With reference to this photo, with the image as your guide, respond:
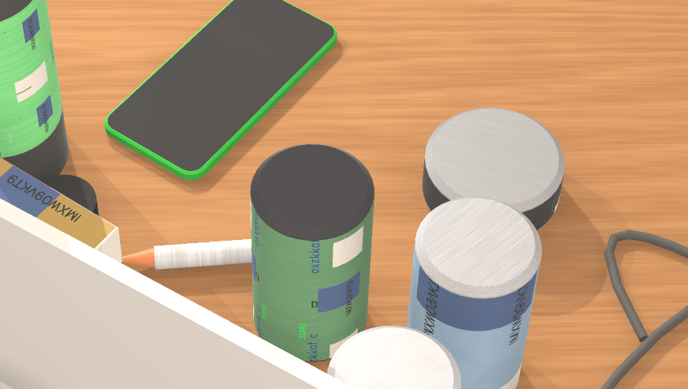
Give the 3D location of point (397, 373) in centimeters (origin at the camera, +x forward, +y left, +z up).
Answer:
(85.1, -2.6, -8.7)

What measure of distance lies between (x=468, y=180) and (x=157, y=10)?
0.266m

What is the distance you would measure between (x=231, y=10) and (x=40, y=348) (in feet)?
1.079

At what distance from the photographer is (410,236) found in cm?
105.9

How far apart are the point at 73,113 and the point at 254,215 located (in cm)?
23.7

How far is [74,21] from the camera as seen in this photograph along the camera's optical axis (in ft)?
3.831

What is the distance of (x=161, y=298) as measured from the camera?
816mm

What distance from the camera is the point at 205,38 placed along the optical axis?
1.149 meters

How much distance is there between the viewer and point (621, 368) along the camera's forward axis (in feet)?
3.265

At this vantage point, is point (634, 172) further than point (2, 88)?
Yes

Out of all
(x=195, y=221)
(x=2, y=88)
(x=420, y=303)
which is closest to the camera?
(x=420, y=303)

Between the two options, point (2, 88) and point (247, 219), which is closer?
point (2, 88)

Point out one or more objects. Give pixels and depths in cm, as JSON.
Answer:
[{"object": "phone", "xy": [220, 84], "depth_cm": 112.3}, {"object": "marker", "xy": [192, 254], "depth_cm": 103.0}]

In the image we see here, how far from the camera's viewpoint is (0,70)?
98.4 cm

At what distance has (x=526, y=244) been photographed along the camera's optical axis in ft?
2.962

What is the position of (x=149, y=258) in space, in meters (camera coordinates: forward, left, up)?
(1.030, 0.115, -0.038)

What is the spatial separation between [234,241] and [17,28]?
0.180 metres

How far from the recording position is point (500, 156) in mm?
1056
